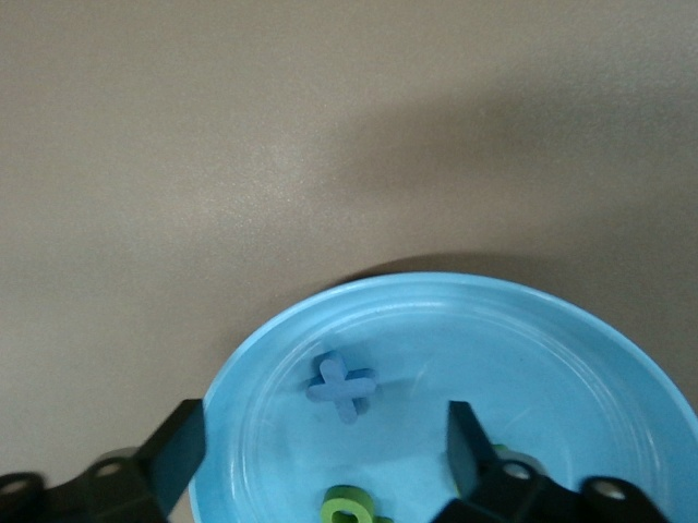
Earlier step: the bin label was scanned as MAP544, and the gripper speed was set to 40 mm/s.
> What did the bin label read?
It read MAP544.
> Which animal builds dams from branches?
Beavers build dams from branches.
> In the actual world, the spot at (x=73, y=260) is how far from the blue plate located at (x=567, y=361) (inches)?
Approximately 8.5 in.
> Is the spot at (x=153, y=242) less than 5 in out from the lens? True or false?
false
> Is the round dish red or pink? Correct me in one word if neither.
Blue
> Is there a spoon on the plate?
No, there is no spoon visible on the plate.
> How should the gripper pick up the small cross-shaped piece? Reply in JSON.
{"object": "cross-shaped piece", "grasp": "pinch one arm or the centre from above", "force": "gentle"}
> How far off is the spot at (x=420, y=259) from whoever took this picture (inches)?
Maybe 6.6 in.
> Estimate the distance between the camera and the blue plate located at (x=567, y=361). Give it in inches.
That's 6.2 in.
